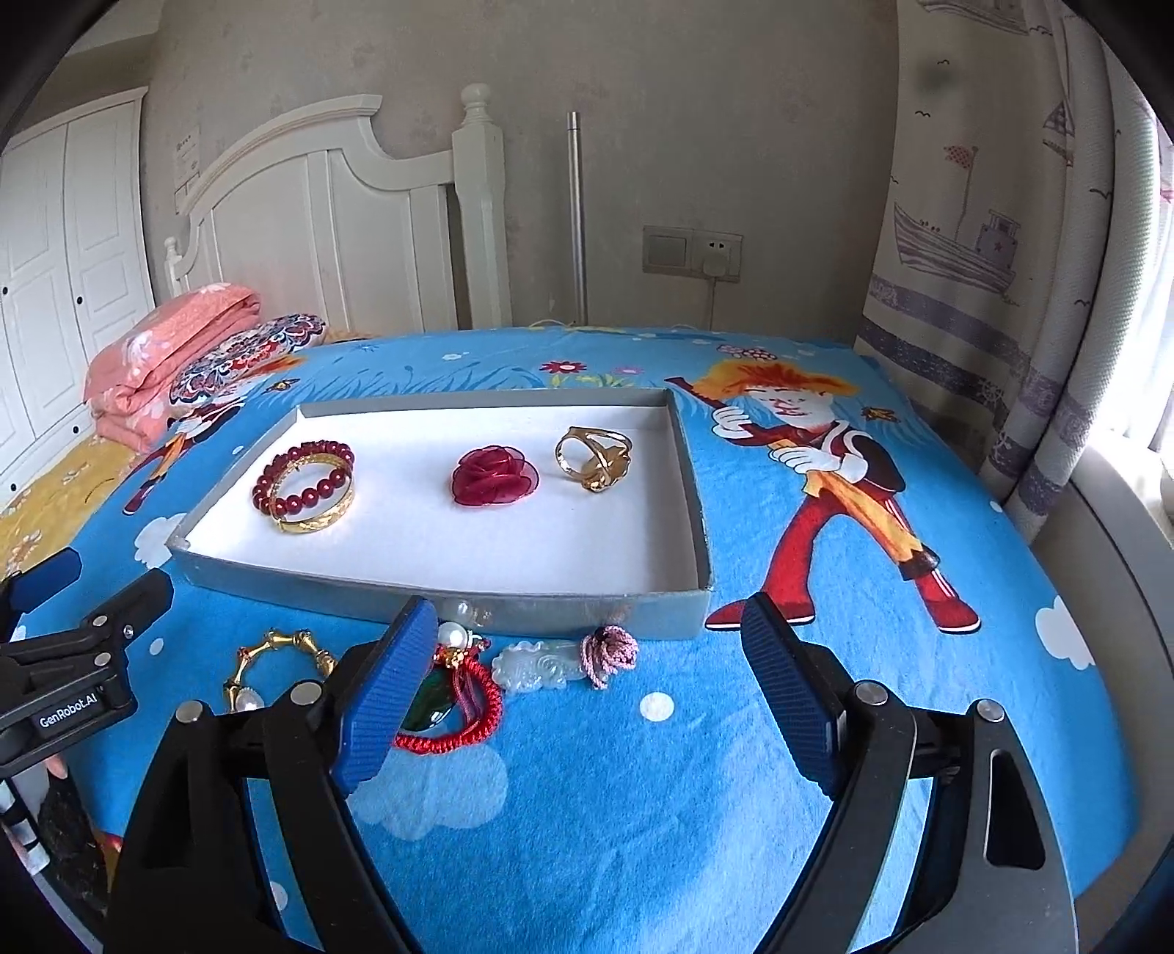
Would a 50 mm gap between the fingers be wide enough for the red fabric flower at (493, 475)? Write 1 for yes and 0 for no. 1
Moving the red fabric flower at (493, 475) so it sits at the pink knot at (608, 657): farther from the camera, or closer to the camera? Closer.
